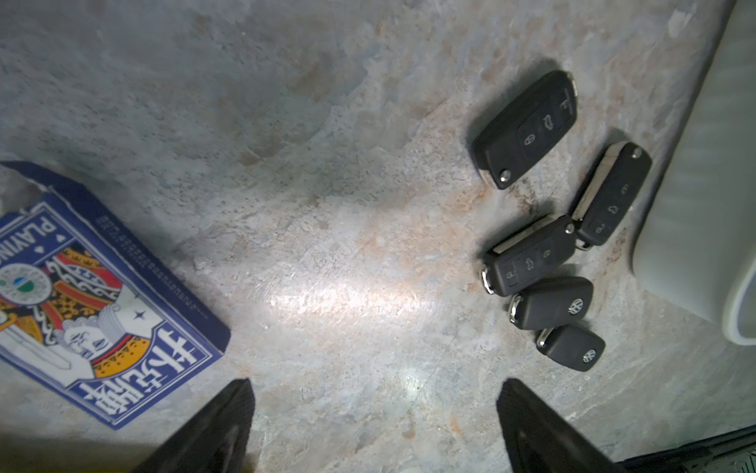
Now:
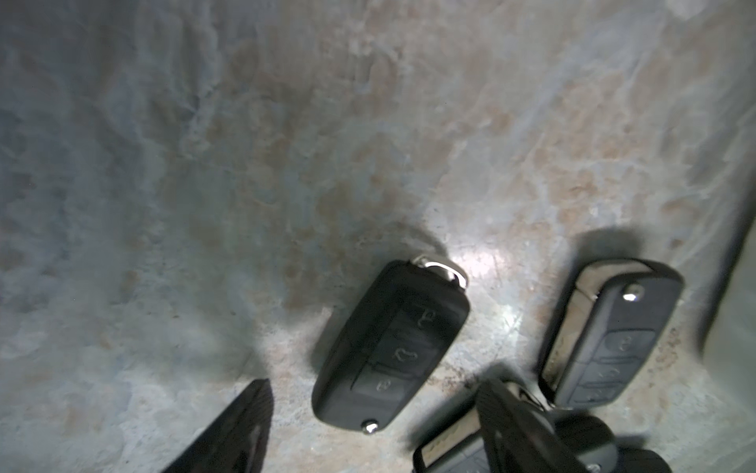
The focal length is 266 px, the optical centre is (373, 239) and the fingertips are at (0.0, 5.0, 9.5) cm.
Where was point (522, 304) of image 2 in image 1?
[576, 159]
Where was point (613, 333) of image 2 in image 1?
[622, 177]
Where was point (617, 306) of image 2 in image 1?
[627, 160]
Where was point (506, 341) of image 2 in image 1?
[560, 184]
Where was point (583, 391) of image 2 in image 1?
[597, 221]
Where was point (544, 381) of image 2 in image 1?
[573, 220]
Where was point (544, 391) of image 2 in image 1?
[575, 223]
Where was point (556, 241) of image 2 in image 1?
[602, 124]
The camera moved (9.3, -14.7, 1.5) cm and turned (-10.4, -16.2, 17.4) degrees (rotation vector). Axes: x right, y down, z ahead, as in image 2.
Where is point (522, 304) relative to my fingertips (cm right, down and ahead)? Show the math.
Same point in image 1: (576, 159)
Lens distortion: small
Corrected for the turn = (576, 159) rotated by (10.4, 16.2, -17.4) degrees = (707, -38)
Parallax in y = -38 − 304 = -342 px
Pixels from centre = -38 − 239 = -277 px
Depth = (focal length × move down − pixels from centre × move ahead) ÷ parallax = (266 × (-14.7) − (-277) × 1.5) ÷ (-342) = (-3910.2 − (-415.5)) ÷ (-342) = -3494.7 ÷ (-342) = 10.2 cm
Right of the camera ≈ 5.7 cm
Down from the camera ≈ 2.3 cm
Offset = (right, down, depth) − fingertips = (5.7, 2.3, 10.2) − (0.0, 5.0, 9.5) = (5.7, -2.7, 0.7) cm
Between the fingers? no
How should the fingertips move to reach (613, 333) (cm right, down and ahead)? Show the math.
Same point in image 1: (622, 177)
Lens distortion: small
Corrected for the turn = (622, 177) rotated by (10.4, 16.2, -17.4) degrees = (806, -50)
Parallax in y = -50 − 333 = -383 px
Pixels from centre = -50 − 239 = -289 px
Depth = (focal length × move down − pixels from centre × move ahead) ÷ parallax = (266 × (-14.7) − (-289) × 1.5) ÷ (-383) = (-3910.2 − (-433.5)) ÷ (-383) = -3476.7 ÷ (-383) = 9.1 cm
Right of the camera ≈ 8.3 cm
Down from the camera ≈ 3.0 cm
Offset = (right, down, depth) − fingertips = (8.3, 3.0, 9.1) − (0.0, 5.0, 9.5) = (8.3, -2.0, -0.4) cm
Between the fingers? no
